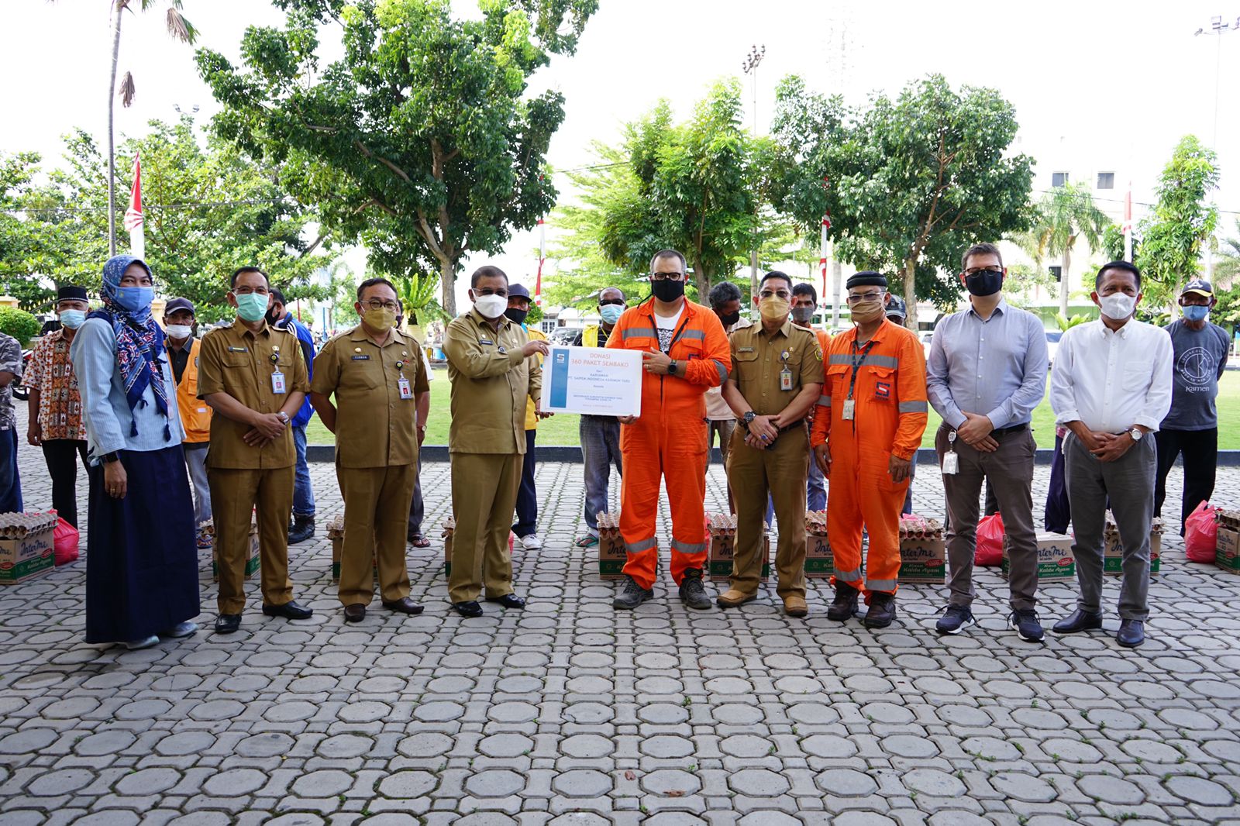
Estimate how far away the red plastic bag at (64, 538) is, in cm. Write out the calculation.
Edges: (60, 517), (62, 565)
Actual size ≈ 36.7 cm
Apparent size = √((62 − 60)² + (565 − 517)²) = 48 px
Focal length ≈ 890 px
Depth = focal length × actual size / apparent size = 890 × 36.7 / 48 = 680.5 cm
